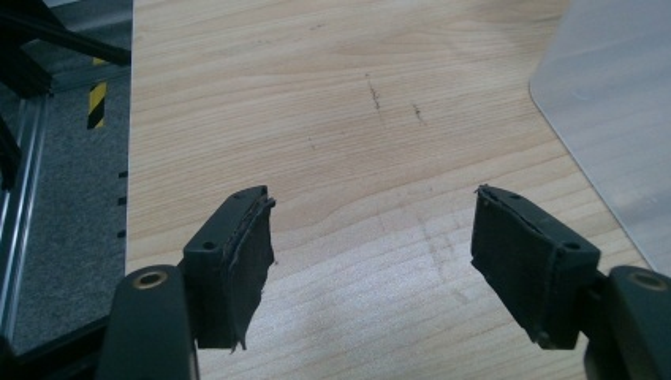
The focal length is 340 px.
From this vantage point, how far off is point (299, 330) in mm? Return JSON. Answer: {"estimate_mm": 150}
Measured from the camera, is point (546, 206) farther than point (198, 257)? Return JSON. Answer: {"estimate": true}
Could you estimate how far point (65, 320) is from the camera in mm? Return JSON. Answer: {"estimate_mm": 764}
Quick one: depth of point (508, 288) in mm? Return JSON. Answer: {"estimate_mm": 87}
